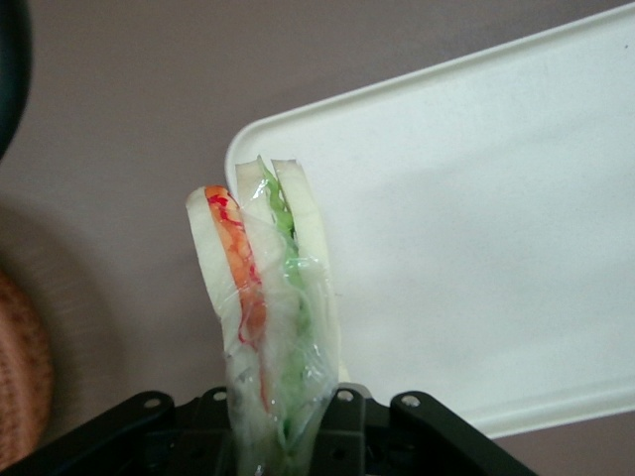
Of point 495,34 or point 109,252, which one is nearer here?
point 495,34

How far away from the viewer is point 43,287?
1.014ft

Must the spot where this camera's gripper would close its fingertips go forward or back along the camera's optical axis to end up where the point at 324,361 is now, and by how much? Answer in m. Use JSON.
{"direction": "back", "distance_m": 0.045}

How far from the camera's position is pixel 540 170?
26.9 centimetres

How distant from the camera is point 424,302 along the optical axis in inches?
11.19

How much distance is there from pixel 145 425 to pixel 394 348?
21.3cm

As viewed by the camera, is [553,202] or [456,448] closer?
[456,448]

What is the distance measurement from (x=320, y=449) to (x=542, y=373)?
258 mm

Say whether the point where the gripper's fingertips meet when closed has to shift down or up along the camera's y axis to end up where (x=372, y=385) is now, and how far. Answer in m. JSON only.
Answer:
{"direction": "down", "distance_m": 0.056}

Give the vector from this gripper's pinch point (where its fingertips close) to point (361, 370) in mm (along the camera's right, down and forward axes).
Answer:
(44, 44, 128)

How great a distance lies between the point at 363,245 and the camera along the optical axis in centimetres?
28.3

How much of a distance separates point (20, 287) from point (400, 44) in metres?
0.35

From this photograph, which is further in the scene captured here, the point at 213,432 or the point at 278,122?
the point at 278,122

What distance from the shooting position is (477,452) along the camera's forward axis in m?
0.09

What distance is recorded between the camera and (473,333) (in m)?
0.28

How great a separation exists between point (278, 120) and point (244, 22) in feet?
0.25

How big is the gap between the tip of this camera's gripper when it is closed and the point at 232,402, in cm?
5.2

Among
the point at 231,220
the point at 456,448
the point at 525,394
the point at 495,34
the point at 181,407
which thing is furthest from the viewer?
the point at 525,394

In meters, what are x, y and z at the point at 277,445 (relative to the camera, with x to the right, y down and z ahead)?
(-0.012, 0.055, 0.103)

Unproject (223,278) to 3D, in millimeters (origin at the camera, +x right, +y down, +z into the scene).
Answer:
(-35, 13, 140)

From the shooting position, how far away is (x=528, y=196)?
271 mm

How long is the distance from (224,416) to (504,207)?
24.0 centimetres

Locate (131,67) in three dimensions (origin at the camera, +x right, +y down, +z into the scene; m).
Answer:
(-0.142, -0.132, 0.287)

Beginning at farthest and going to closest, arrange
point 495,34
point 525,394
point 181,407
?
point 525,394
point 495,34
point 181,407

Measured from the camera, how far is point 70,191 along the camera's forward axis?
0.30 metres

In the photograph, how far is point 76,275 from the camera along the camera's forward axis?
12.06 inches

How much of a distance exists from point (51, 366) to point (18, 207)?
0.421 ft
